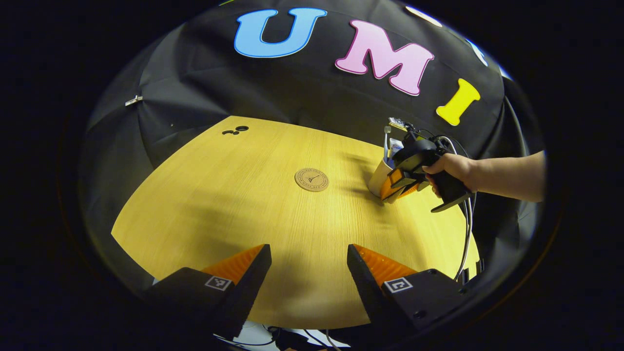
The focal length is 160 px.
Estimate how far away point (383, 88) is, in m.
0.45
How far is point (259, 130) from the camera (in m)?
0.57
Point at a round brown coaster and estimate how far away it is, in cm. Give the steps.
Position in the image: (310, 178)
Edge pixels: (295, 179), (327, 179)
Size in the image = 327 − 295 = 32 px
Actual size ≈ 8.8 cm
Depth = focal length × actual size / size in the image = 160 × 8.8 / 32 = 44.0 cm
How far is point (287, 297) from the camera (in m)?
0.17
